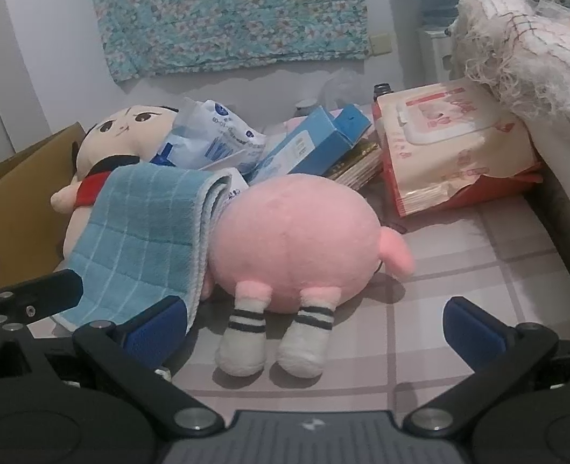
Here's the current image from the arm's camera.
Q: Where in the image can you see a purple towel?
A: not in this picture
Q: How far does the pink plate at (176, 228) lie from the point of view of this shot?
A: not visible
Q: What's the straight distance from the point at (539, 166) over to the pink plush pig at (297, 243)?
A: approximately 0.189 meters
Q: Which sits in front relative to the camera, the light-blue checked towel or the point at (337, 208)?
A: the point at (337, 208)
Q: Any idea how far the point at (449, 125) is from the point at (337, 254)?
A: approximately 0.162 meters
